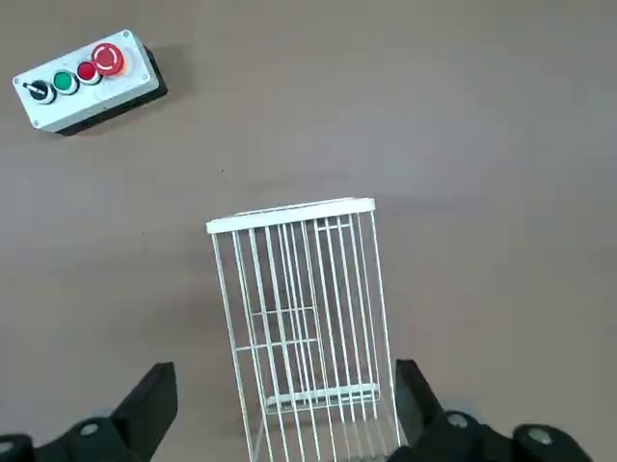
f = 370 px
Question: Depth to the point at (329,17), please. (Unit: cm)
Answer: 53.6 centimetres

Question: How far apart are the point at (517,148) and the point at (581,382) in real space, point to point? (Unit: cm)
Answer: 38.6 centimetres

Question: how far away is the point at (327,274) from the camera in this shot
(Unit: cm)
Answer: 57.2 centimetres

Question: Along the viewing direction, how far away is the point at (107,207)? (Unit: cm)
Answer: 56.2 centimetres

Question: what depth is the point at (581,382) at
(Unit: cm)
Answer: 58.8 centimetres

